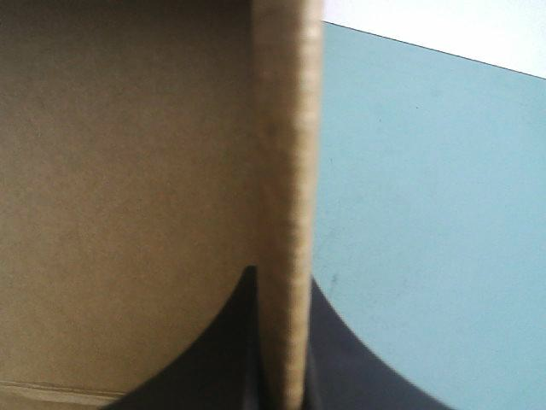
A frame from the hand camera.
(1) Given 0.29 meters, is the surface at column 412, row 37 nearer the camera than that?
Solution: No
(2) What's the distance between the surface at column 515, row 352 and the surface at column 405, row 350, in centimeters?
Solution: 11.3 centimeters
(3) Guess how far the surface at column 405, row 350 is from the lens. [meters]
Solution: 0.430 meters
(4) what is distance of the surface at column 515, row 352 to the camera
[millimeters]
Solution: 434 millimeters
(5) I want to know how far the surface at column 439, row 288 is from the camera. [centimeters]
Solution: 45.9 centimeters
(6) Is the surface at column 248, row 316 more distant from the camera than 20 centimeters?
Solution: No
